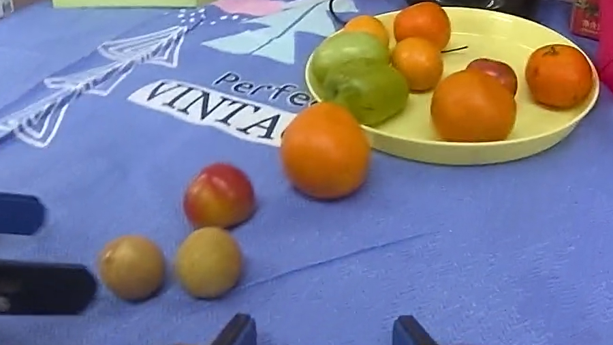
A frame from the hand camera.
The width across the big orange at [325, 146] works out to four centimetres.
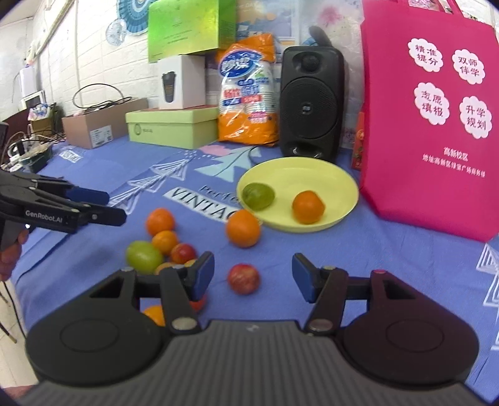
The width across the orange at [309, 207] works out to four centimetres.
